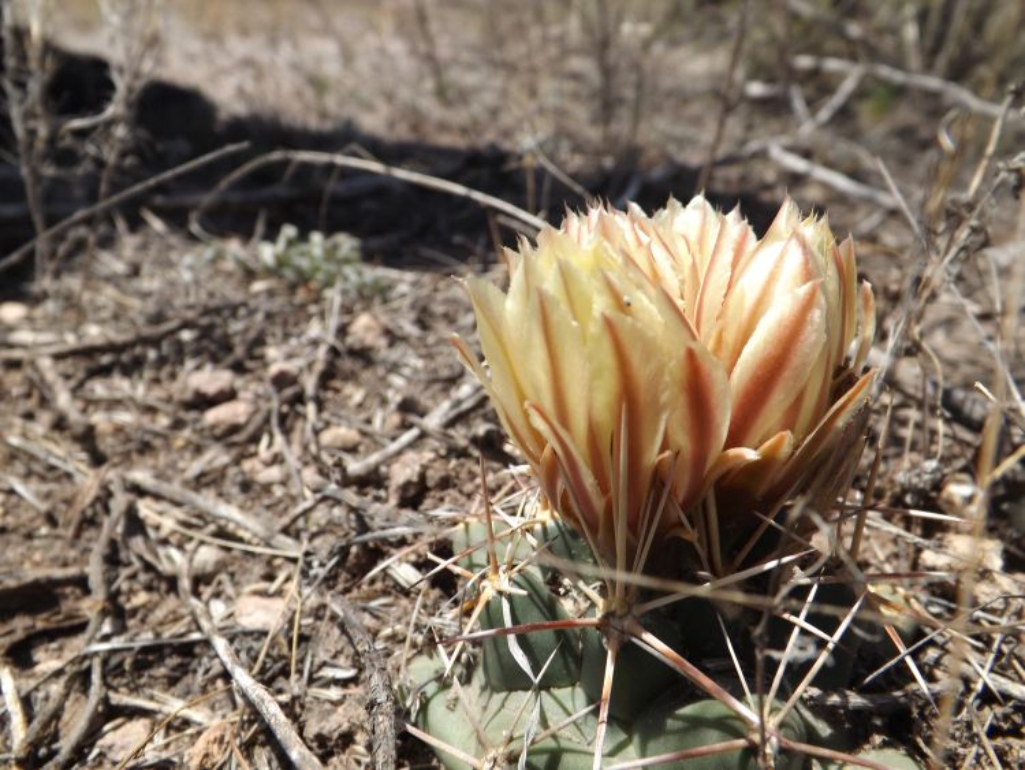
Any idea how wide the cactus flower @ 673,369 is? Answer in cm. 5.0 centimetres
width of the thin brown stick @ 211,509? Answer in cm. 0.3 centimetres
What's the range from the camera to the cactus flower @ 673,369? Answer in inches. 6.6 inches
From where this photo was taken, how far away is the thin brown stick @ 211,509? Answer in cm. 26.0 centimetres
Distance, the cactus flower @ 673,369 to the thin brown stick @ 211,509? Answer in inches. 4.9 inches
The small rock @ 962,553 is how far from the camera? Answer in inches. 9.3 inches
